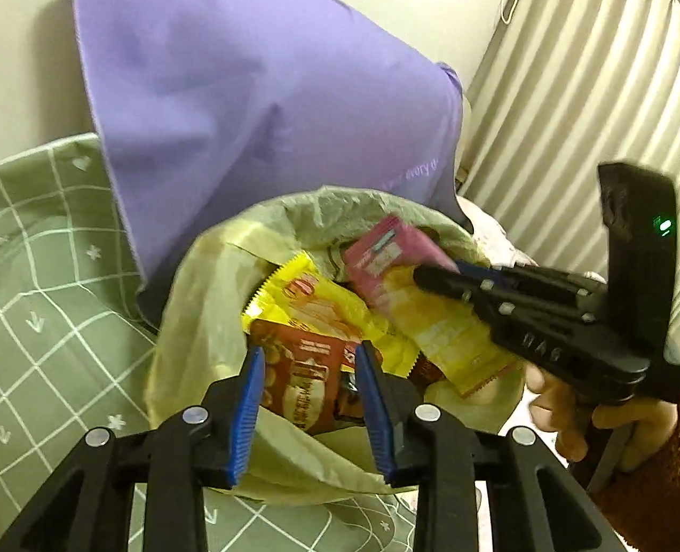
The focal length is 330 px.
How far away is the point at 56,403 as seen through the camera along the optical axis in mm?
162

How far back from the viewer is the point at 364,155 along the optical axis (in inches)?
16.72

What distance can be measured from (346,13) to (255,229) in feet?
1.183

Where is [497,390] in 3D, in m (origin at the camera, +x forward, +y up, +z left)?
(0.183, -0.072, -0.102)

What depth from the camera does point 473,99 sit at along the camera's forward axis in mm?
1575

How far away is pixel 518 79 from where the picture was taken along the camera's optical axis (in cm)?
137.5

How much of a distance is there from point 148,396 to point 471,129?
196.8 cm

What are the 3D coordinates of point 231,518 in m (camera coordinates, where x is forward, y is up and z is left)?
(0.171, -0.168, 0.070)

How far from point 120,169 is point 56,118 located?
0.113 metres

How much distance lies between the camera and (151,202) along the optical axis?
217 millimetres

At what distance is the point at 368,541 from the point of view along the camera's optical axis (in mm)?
209

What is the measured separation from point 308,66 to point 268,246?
18.8 cm

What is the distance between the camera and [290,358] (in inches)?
8.08

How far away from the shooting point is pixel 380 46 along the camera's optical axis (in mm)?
398

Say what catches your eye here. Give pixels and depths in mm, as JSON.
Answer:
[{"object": "red wrapper", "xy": [306, 377], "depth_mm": 203}, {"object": "yellow wrapper", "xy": [322, 308], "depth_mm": 237}, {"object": "bin", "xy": [204, 308], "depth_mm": 166}]

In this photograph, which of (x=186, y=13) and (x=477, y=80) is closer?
(x=186, y=13)

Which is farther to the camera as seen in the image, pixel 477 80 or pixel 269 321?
pixel 477 80
